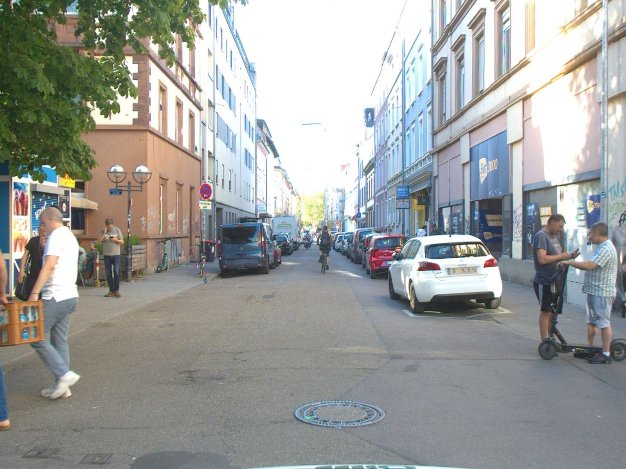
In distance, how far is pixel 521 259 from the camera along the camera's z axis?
57.0ft

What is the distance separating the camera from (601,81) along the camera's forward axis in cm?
1236

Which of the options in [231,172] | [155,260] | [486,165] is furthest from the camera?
[231,172]

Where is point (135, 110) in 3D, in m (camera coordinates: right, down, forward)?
(-6.40, -4.29, 23.01)

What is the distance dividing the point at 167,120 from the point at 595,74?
1766 cm

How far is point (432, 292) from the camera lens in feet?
39.8

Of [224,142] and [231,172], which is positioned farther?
[231,172]

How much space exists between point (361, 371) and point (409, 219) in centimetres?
3313

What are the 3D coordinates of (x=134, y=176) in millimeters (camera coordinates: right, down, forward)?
(-6471, -2028, 23107)

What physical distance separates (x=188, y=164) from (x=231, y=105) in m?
17.2

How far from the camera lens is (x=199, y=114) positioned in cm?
3316

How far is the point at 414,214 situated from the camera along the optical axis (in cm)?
3671

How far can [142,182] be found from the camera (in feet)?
75.4

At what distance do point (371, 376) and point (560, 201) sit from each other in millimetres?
9802

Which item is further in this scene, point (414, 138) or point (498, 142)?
point (414, 138)

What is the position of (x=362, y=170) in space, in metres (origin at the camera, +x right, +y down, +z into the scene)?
(6.10, -7.49, 77.83)

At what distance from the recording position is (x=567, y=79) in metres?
14.3

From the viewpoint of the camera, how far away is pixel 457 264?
476 inches

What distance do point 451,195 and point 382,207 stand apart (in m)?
28.8

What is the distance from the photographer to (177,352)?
27.3 feet

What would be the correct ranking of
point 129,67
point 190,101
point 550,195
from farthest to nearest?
point 190,101 → point 550,195 → point 129,67

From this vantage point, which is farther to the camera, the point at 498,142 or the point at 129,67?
the point at 498,142

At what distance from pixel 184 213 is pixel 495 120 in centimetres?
1513
